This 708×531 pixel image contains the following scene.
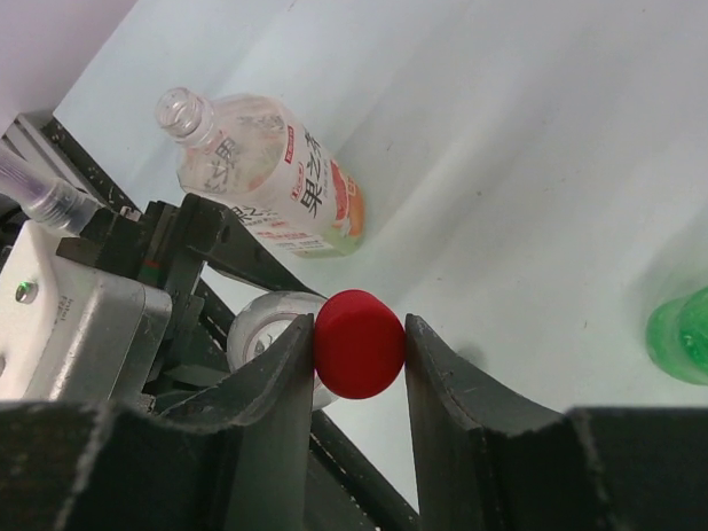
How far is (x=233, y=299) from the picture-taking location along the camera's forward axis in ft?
1.59

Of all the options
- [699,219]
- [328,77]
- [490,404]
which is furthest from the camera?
[328,77]

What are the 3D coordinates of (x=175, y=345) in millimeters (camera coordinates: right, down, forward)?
(-89, 40, 224)

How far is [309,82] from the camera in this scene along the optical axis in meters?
0.51

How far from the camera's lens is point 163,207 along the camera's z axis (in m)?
0.18

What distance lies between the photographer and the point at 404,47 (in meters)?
0.48

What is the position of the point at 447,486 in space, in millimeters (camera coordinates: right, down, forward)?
(16, 37, 74)

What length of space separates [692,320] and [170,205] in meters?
0.28

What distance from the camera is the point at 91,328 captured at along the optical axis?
0.379ft

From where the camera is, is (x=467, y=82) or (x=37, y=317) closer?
(x=37, y=317)

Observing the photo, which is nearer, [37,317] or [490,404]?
[490,404]

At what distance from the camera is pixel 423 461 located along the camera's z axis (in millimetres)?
104

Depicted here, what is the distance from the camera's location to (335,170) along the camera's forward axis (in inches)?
14.42

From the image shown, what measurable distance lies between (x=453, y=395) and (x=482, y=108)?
40.6cm

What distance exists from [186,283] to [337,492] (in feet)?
0.93

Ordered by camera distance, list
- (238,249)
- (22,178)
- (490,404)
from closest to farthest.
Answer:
(490,404) < (22,178) < (238,249)

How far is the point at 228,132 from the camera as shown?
0.902ft

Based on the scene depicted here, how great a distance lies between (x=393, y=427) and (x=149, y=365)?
0.30 m

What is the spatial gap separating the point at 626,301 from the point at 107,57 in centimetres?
72.0

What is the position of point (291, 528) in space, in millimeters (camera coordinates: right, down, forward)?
(-14, 59, 99)

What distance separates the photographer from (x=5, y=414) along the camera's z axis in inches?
1.37

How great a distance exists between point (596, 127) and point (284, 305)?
33.0 cm

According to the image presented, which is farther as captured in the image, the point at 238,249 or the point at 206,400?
the point at 238,249
